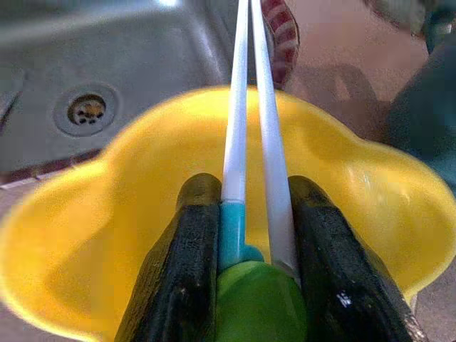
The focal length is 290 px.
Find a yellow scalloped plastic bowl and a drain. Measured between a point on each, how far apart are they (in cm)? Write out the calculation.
Yellow scalloped plastic bowl: pixel (76, 241), depth ≈ 10.0 cm
Drain: pixel (86, 110), depth ≈ 38.1 cm
Gap in the image plane ≈ 17.2 cm
Depth gap = 38.1 - 10.0 = 28.1 cm
Distance = √(gap in the image plane² + depth gap²) = √(17.2² + 28.1²) = 32.9 cm
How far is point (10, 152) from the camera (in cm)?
35.3
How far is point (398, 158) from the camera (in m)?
0.106
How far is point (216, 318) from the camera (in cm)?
6.1
